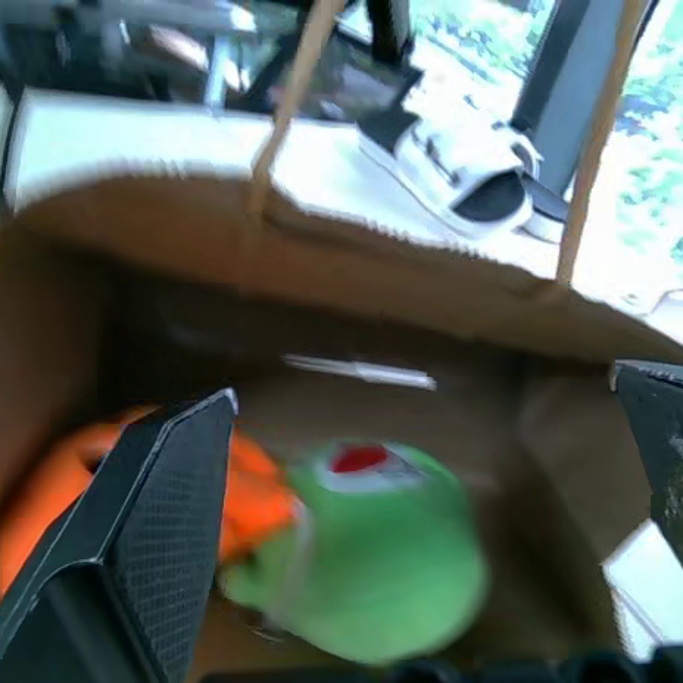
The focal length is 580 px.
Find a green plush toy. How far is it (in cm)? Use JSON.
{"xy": [361, 567], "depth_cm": 18.5}
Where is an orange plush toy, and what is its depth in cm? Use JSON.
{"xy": [259, 504], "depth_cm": 18.8}
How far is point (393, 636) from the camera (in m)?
0.175
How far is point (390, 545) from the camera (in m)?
0.189
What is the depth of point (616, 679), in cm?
5.3
